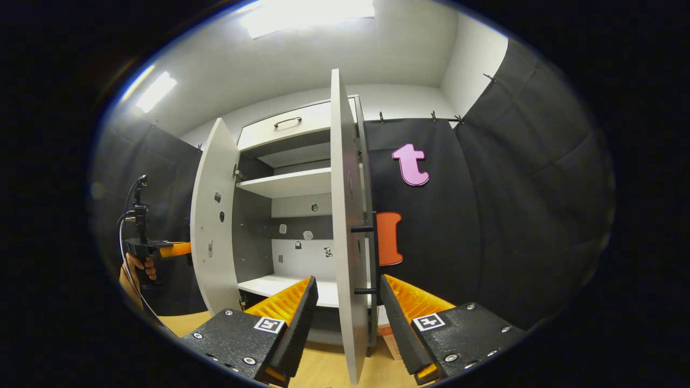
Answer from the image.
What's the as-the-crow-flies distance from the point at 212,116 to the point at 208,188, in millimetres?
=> 3246mm
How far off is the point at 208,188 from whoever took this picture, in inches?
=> 17.3in
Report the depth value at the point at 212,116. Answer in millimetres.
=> 2175mm
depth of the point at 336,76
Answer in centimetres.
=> 27.1cm
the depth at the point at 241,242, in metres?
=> 0.595m
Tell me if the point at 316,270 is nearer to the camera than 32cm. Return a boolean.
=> false
